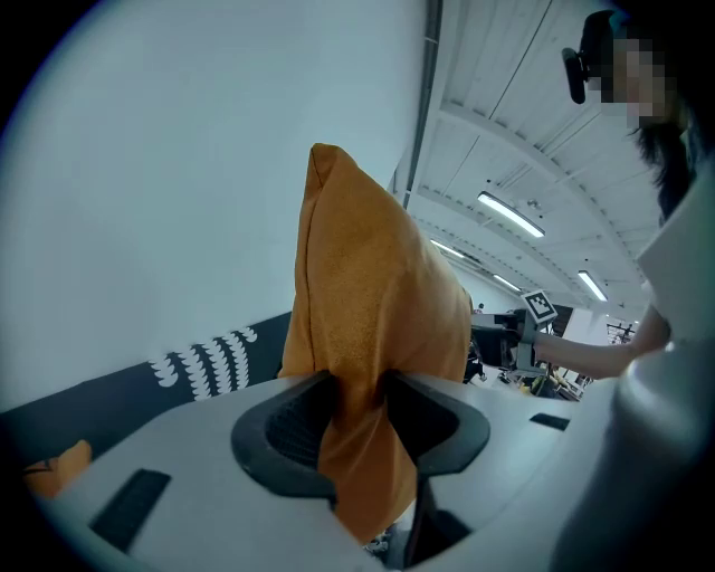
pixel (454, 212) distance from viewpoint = 9.6 ft
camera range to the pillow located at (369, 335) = 0.3 ft
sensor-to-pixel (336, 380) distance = 0.4 ft
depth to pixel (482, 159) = 5.0 ft
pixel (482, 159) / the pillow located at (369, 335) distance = 8.9 ft
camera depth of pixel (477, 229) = 10.4 ft
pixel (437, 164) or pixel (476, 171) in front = pixel (476, 171)
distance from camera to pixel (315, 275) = 0.4 ft
